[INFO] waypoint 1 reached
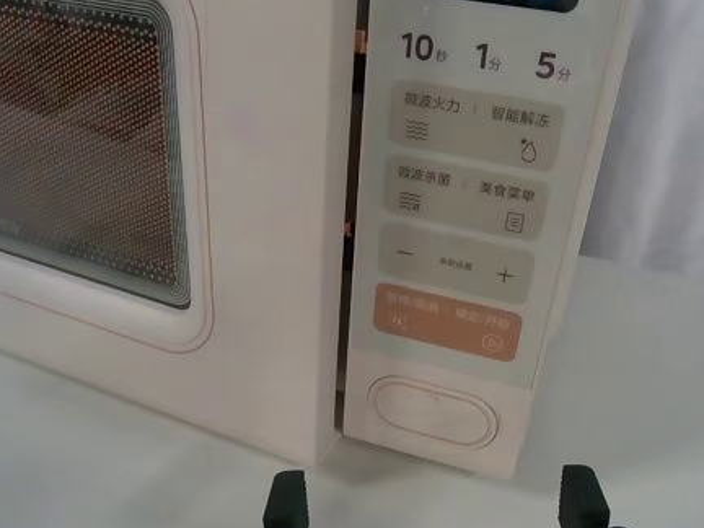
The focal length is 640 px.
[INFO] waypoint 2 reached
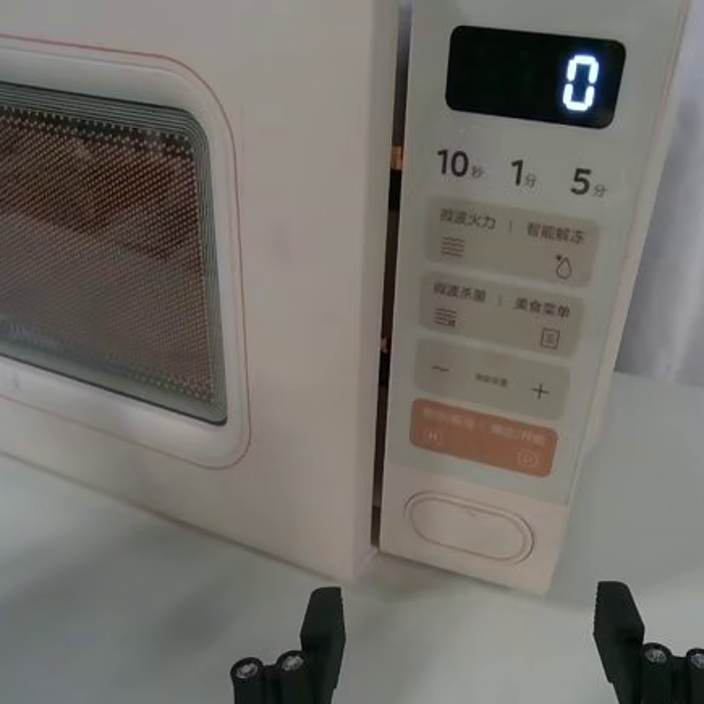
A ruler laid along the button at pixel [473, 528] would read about 58 mm.
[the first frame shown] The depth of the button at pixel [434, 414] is 275 mm.
